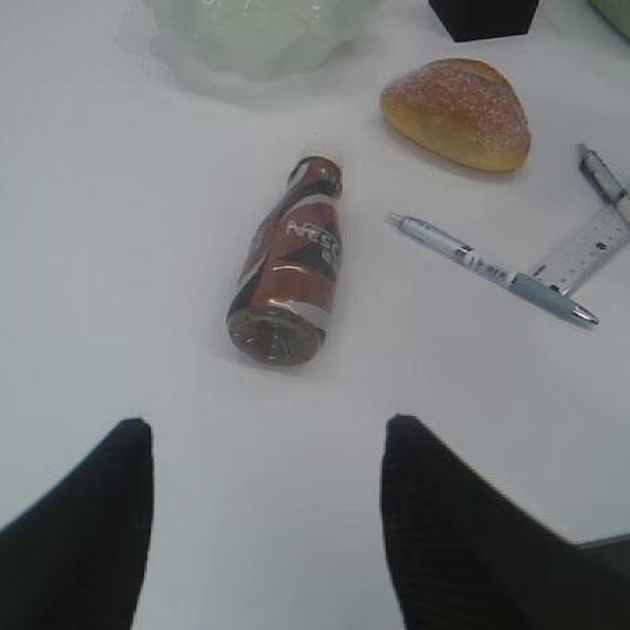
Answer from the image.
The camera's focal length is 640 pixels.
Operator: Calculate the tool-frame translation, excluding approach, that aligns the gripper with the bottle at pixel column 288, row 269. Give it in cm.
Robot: Shift 1.5 centimeters right and 4.5 centimeters down.
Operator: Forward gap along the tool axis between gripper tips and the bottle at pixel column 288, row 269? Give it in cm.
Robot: I'd say 24.4 centimeters.
